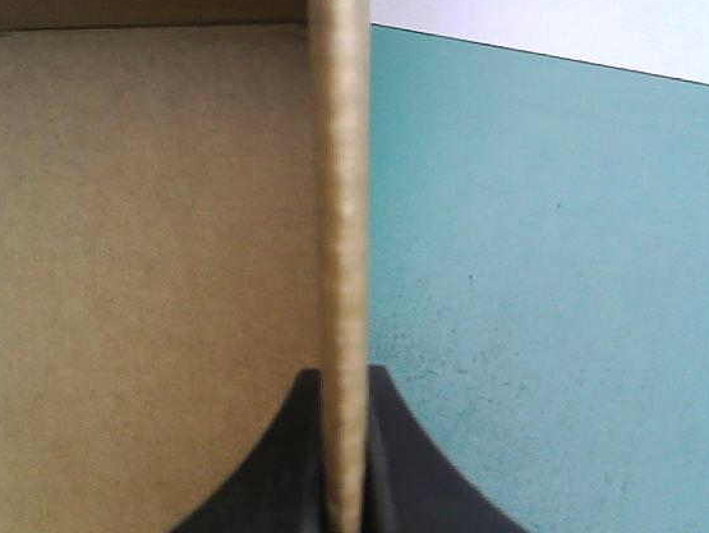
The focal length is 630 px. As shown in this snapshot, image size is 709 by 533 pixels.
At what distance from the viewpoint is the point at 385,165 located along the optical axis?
504 millimetres

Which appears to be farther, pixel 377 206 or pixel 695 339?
pixel 377 206

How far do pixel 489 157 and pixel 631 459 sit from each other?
0.234 metres

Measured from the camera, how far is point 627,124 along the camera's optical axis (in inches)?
19.56

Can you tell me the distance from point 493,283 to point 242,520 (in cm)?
40.0

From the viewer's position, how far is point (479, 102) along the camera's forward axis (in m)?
0.519

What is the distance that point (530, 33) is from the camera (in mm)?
543

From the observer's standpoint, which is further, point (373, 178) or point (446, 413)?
point (373, 178)

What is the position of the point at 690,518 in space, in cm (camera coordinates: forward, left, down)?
(38.5, -19.7, 14.8)

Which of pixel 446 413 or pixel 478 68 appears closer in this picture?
pixel 446 413

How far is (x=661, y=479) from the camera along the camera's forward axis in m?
0.395

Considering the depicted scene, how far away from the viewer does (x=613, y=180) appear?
1.569 feet

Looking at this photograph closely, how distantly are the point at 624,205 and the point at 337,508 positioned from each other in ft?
1.444

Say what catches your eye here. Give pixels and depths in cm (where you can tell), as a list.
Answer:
- brown wall [182,201]
- cover [541,253]: 46.1 cm

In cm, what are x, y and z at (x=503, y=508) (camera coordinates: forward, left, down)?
(39.6, -9.1, 14.7)

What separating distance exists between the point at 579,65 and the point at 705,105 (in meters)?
0.099

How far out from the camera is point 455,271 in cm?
46.2

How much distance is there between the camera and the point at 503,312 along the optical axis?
44.6 centimetres
